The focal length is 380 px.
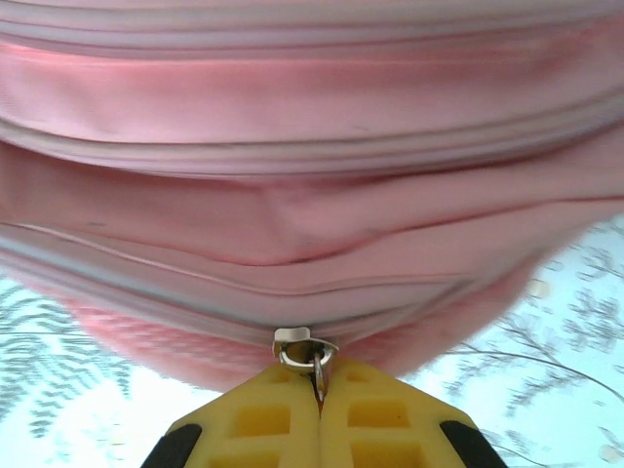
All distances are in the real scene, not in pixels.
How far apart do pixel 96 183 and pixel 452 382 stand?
18.1 centimetres

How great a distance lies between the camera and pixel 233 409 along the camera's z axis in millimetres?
68

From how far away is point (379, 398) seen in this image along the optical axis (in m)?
0.07

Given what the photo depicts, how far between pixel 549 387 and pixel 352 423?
162 millimetres

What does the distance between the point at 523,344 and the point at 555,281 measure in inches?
1.35

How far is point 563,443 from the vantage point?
184 millimetres

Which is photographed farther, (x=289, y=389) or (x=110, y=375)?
(x=110, y=375)

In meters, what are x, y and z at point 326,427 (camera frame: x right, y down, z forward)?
(0.002, 0.032, 0.062)

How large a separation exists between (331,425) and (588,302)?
17.7 centimetres

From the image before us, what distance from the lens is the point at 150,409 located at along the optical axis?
0.18 meters

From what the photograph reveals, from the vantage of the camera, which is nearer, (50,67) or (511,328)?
(50,67)

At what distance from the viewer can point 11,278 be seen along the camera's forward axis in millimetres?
172

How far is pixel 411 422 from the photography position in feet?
0.21

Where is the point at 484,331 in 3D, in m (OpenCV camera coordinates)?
(0.080, 0.047, 0.179)

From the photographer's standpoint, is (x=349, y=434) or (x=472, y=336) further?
(x=472, y=336)

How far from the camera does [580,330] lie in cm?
18.3

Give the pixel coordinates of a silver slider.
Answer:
[293, 341]

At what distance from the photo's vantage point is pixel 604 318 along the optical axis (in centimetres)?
18.3
